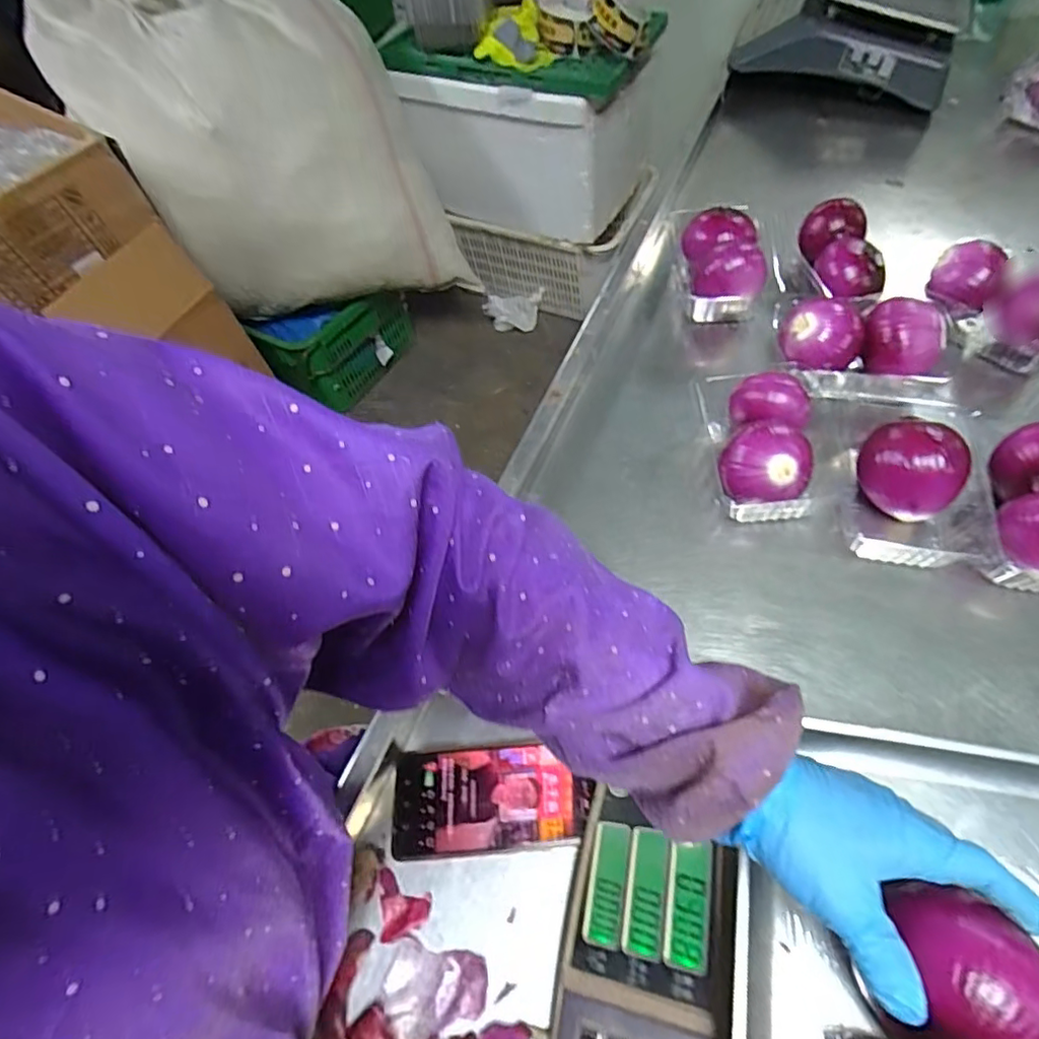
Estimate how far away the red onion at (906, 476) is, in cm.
56.0
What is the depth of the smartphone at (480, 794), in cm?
45.8
